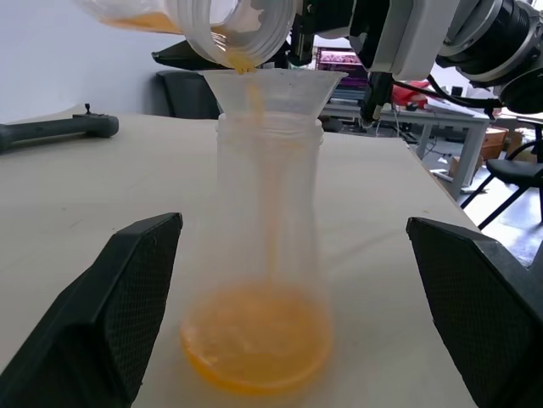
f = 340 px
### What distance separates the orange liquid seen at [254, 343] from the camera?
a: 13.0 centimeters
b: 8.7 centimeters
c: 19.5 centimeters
c: 19.5 centimeters

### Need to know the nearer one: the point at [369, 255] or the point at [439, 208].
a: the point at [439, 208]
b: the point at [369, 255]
b: the point at [369, 255]

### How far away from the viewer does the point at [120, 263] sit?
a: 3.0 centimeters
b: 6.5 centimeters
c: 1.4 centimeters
b: 6.5 centimeters

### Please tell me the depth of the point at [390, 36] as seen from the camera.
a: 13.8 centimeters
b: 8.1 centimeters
a: 13.8 centimeters

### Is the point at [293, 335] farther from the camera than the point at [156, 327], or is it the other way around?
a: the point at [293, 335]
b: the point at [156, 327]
a: the point at [293, 335]

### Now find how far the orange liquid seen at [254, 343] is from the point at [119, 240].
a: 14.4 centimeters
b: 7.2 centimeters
a: 14.4 centimeters

